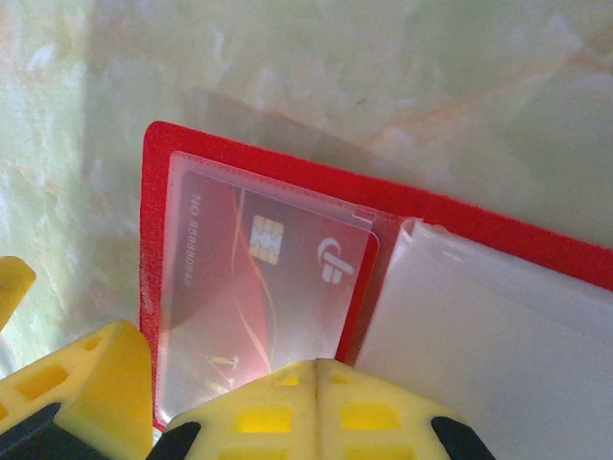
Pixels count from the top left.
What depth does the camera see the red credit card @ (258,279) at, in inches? Depth: 3.8 inches.
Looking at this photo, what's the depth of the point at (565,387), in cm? Somewhere near 6.4 centimeters.
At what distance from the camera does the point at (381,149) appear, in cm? I'd say 8.3 centimeters.
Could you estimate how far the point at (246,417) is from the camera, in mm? About 71 millimeters.
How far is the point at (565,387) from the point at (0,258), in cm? ~21.0 centimeters
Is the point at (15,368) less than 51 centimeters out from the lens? yep
